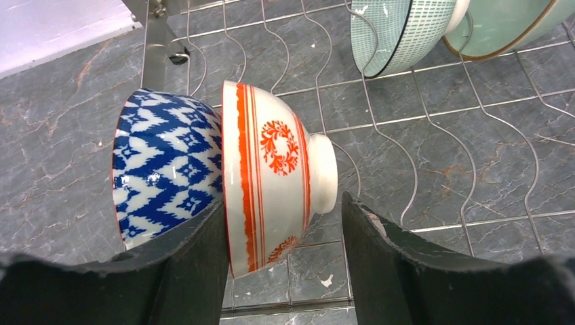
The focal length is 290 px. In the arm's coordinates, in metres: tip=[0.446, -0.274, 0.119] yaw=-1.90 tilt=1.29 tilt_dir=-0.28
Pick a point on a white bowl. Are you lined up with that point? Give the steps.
White bowl: at (280, 165)
Where the gripper would land if lowered vertically: (288, 199)
Offset right in the picture ~ 0.001 m
Offset up in the picture ~ 0.009 m
Picture right, in the arm's axes = (cos(yaw), sin(yaw)) = (cos(-1.90), sin(-1.90)) = (-0.323, -0.946)
Picture up, in the arm's axes = (-sin(yaw), cos(yaw)) = (0.946, -0.323)
Move = offset right * picture right + offset up * picture up = 0.001 * (-0.323, -0.946) + 0.009 * (0.946, -0.323) = (0.008, -0.004) m
Goal = tip + move = (0.446, -0.274) + (0.008, -0.004) = (0.454, -0.278) m
Length of the move = sqrt(0.008**2 + (-0.004)**2) = 0.009 m
Lined up (within 0.02 m)? 0.009 < 0.02, so yes
